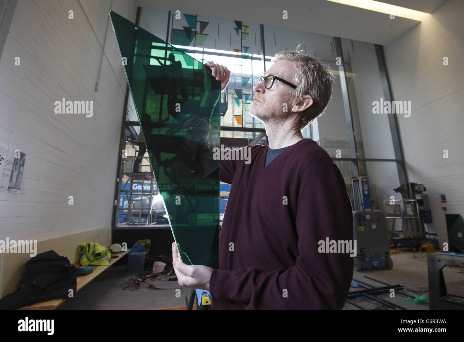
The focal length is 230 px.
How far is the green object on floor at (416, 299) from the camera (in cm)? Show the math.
Opposite edges: (404, 299), (428, 299)
Actual span ≈ 29.3 cm
Span in pixels = 428 − 404 = 24 px
Distance = focal length × actual span / span in pixels = 230 × 29.3 / 24 = 280.8 cm
